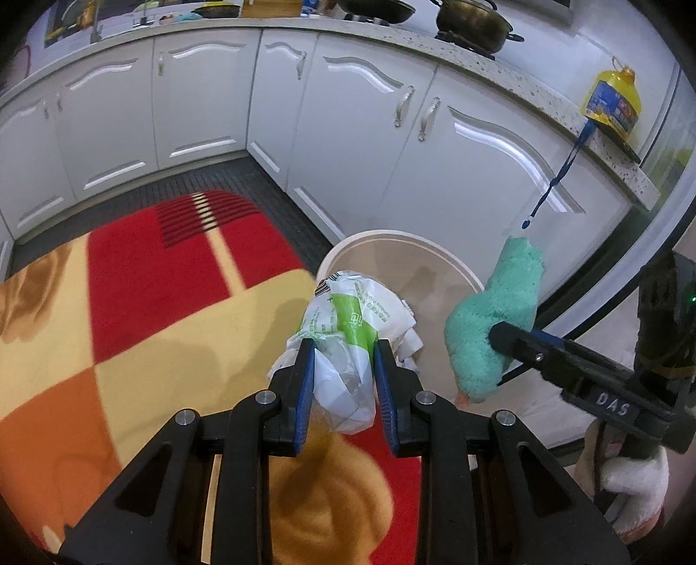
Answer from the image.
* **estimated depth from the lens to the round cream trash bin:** 36.0cm
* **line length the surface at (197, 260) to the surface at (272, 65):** 102.9cm
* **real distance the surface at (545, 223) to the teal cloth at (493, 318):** 35.6cm
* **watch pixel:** No watch in this image
